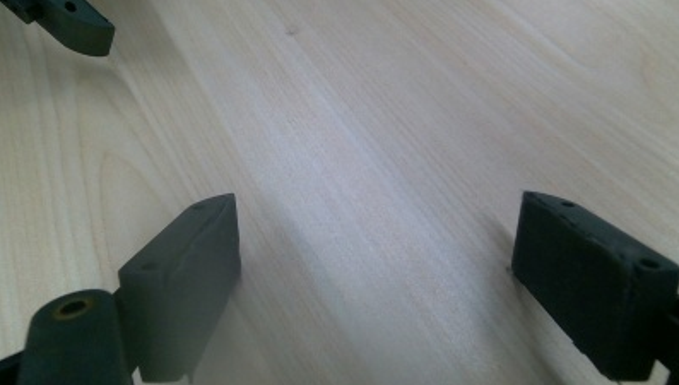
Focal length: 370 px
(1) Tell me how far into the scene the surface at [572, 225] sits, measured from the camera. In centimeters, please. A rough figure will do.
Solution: Its depth is about 7 centimeters.
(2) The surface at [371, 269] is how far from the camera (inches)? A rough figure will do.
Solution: The depth is 4 inches.
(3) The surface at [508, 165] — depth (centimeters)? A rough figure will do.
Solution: About 12 centimeters.
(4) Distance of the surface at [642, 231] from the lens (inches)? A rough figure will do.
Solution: Looks like 4 inches.
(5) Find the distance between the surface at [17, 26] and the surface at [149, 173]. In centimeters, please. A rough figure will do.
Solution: Just about 10 centimeters.
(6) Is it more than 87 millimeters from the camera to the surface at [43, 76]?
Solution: Yes.
